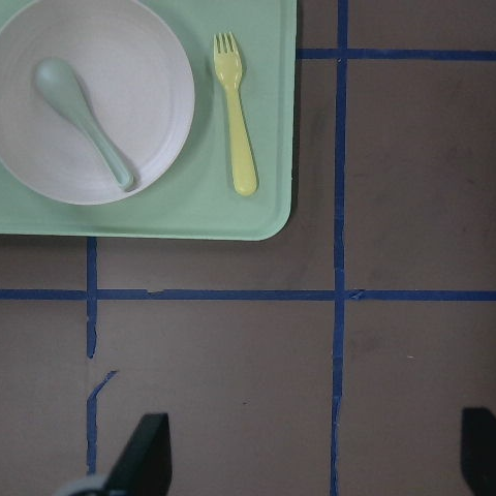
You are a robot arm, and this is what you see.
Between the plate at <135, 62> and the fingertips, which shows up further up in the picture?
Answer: the plate at <135, 62>
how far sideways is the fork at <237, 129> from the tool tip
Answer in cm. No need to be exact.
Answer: left by 5
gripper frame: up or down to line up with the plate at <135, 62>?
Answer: up
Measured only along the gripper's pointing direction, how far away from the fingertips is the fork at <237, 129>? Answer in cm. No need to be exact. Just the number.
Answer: 32
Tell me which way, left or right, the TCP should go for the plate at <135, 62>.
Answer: left
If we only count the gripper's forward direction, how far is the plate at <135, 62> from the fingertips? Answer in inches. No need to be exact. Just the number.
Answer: 13
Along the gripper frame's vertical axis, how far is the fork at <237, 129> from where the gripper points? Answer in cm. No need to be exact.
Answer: up by 14
